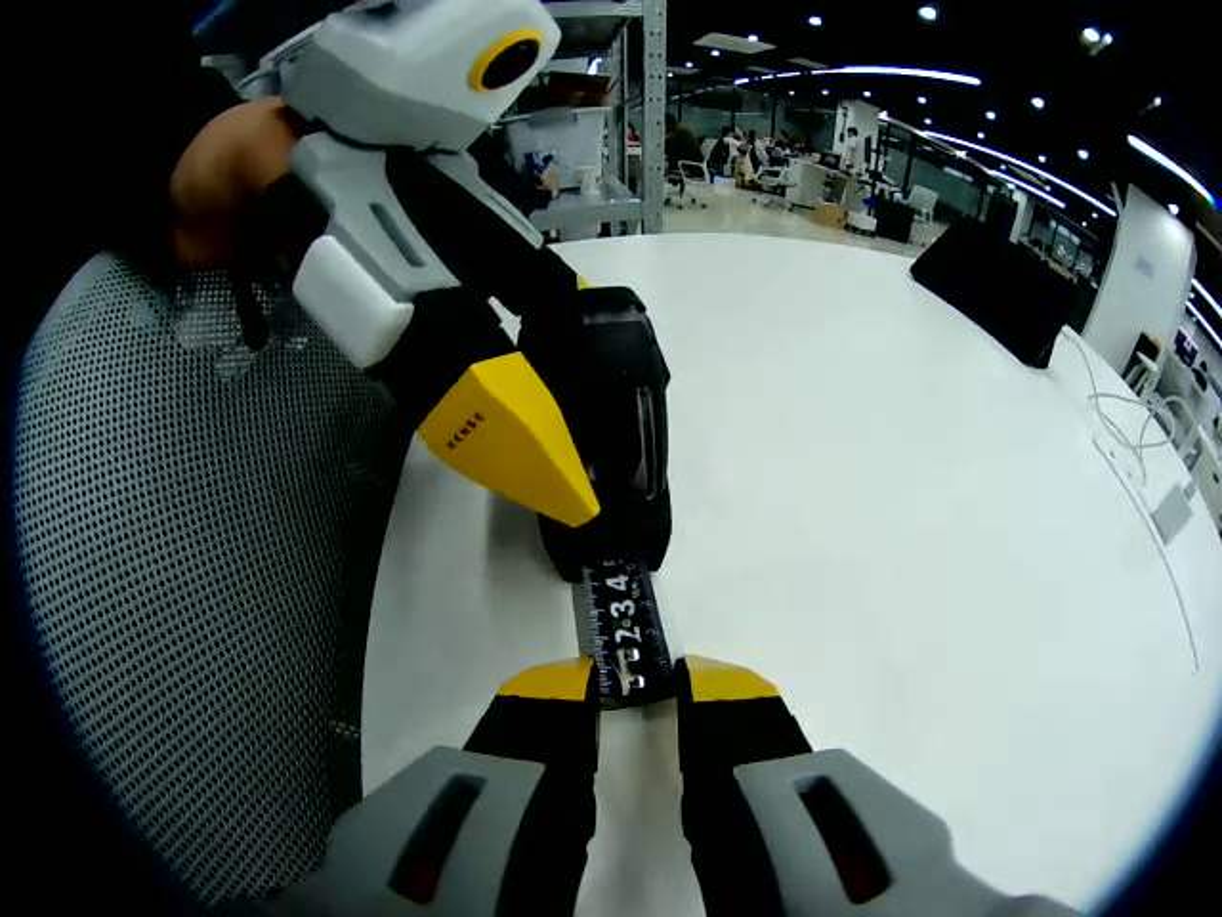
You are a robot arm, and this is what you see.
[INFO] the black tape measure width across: 0.023 m
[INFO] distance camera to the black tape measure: 0.118 m
